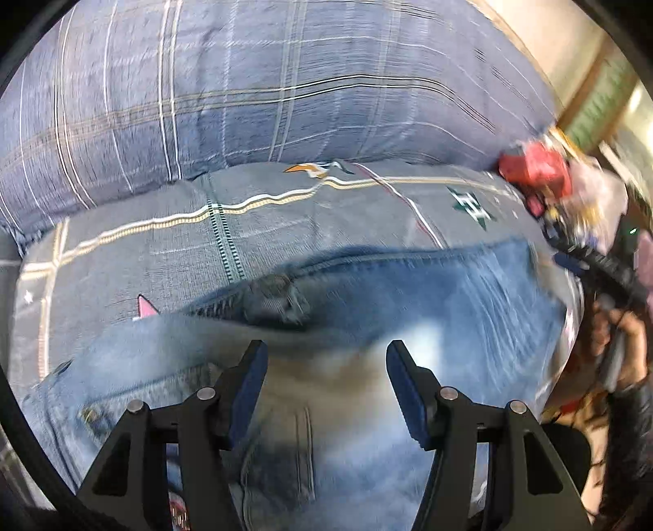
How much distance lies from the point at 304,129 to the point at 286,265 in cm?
21.9

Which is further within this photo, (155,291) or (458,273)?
(458,273)

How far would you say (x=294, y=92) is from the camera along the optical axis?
10.00 inches

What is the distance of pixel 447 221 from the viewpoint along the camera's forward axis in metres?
0.305

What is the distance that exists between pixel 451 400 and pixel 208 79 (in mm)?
343

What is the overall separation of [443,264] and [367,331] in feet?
0.376

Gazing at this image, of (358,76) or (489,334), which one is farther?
(358,76)

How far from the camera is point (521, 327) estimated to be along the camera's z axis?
22.4cm

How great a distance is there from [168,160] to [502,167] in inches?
31.45

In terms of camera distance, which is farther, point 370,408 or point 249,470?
point 370,408

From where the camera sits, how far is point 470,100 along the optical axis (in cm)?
36.7

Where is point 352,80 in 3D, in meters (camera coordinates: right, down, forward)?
(0.038, -0.281, 0.270)

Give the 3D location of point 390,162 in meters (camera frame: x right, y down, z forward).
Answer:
(0.116, -0.207, 0.400)

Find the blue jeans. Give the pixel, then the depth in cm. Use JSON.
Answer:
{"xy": [429, 302], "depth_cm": 20.7}

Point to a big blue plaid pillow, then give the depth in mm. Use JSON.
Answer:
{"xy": [265, 90], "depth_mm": 237}

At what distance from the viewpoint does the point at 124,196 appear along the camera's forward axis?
237 mm

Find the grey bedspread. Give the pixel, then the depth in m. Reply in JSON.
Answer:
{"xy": [245, 229], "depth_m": 0.226}

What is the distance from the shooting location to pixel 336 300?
0.624ft

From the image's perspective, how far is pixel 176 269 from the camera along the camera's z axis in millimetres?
189

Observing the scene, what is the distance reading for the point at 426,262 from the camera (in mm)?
232
